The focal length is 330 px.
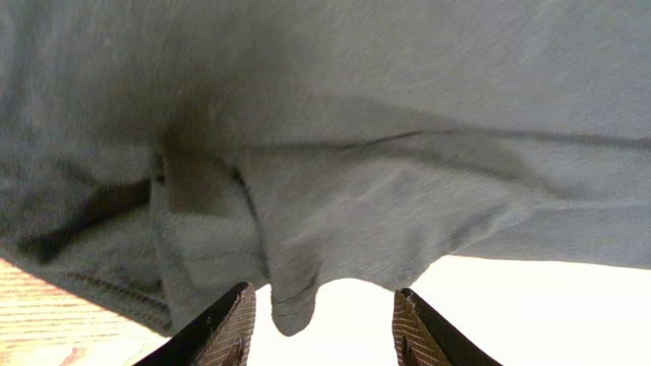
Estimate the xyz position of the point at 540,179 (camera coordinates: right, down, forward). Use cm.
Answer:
(12.2, -0.3, 18.6)

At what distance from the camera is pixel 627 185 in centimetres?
20.2

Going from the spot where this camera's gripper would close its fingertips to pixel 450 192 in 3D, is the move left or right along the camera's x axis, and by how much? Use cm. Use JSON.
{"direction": "right", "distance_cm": 6.4}

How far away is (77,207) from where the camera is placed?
5.50 inches

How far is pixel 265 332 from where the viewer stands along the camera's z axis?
0.577ft

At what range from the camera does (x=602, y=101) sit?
0.181m

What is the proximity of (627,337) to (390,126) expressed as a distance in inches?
9.81

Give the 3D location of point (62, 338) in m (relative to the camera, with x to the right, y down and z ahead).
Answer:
(-0.124, 0.072, 0.154)

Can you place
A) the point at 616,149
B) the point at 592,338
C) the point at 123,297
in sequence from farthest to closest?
the point at 592,338
the point at 616,149
the point at 123,297

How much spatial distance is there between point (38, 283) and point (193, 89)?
0.110 m

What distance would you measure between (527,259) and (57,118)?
251 millimetres

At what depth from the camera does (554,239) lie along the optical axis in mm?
201

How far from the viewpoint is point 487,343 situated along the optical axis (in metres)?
0.213

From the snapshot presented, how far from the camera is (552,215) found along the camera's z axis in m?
0.195

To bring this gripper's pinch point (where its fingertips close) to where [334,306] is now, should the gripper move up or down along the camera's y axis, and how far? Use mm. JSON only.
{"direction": "down", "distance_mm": 33}

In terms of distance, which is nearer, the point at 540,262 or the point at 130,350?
the point at 130,350

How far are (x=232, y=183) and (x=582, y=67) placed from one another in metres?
0.190

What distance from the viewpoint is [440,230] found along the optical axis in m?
0.179

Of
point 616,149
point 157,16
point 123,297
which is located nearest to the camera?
point 157,16

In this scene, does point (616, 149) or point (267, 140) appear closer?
point (267, 140)

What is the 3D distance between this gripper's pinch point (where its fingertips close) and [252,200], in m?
0.070

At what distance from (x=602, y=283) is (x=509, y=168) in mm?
122

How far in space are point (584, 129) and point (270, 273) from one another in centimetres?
19.0

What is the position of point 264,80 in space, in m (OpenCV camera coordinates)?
(-0.027, -0.044, 0.142)

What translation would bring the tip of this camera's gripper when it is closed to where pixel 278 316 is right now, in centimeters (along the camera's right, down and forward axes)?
(-2.4, 3.5, 7.6)

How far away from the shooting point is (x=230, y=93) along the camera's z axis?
140mm

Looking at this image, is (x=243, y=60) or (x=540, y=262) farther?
(x=540, y=262)
